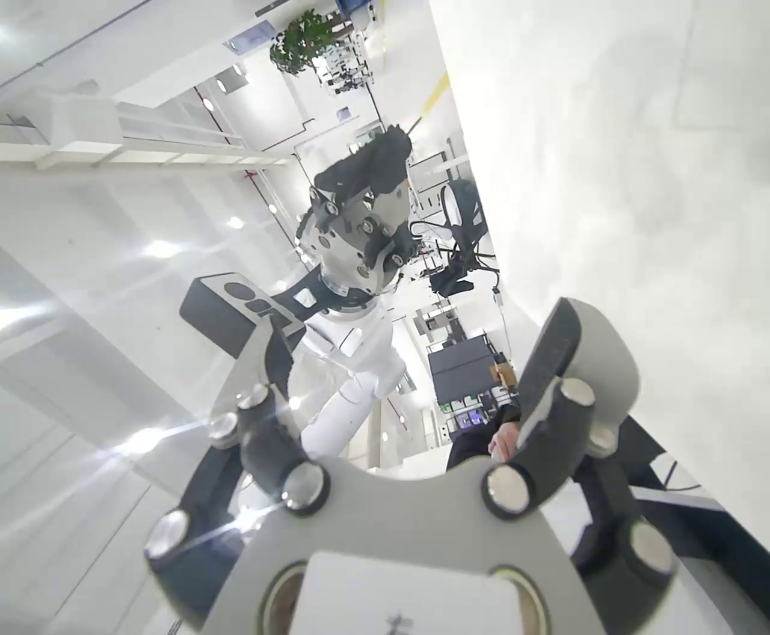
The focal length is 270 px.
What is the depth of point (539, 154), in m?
0.257
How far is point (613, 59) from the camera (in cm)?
15.5
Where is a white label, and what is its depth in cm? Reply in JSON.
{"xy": [349, 594], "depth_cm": 4.4}
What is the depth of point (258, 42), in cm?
392.2
